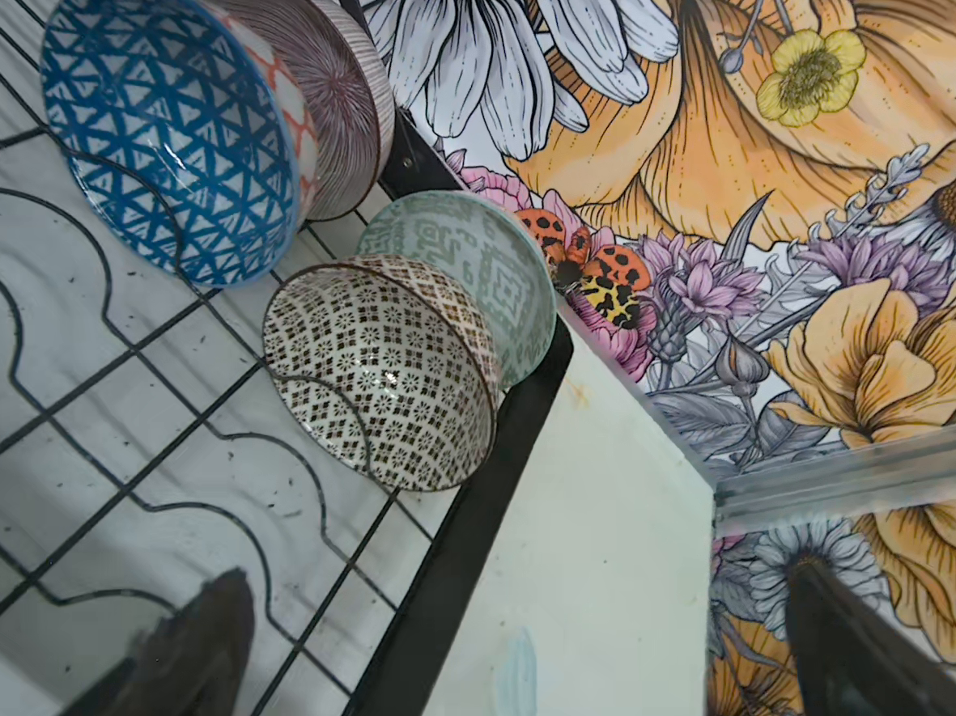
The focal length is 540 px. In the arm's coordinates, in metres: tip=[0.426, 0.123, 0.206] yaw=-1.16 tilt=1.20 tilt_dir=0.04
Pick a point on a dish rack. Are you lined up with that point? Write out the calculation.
Dish rack: pixel (33, 440)
Going straight down, the gripper lands at: (179, 646)
Offset right in the image ≈ -0.070 m
Offset up in the image ≈ 0.061 m
Image right, in the arm's axes = (cos(yaw), sin(yaw)) = (cos(-1.16), sin(-1.16)) = (0.399, -0.917)
Image up, in the arm's axes = (-sin(yaw), cos(yaw)) = (0.917, 0.399)
Move = offset right · image right + offset up · image up = -0.070 · (0.399, -0.917) + 0.061 · (0.917, 0.399) = (0.028, 0.089) m
New position = tip + move = (0.426, 0.123) + (0.028, 0.089) = (0.454, 0.212) m
Length of the move = √(0.028² + 0.089²) = 0.093 m
Lined up (within 0.02 m)? 0.093 ≥ 0.02, so no
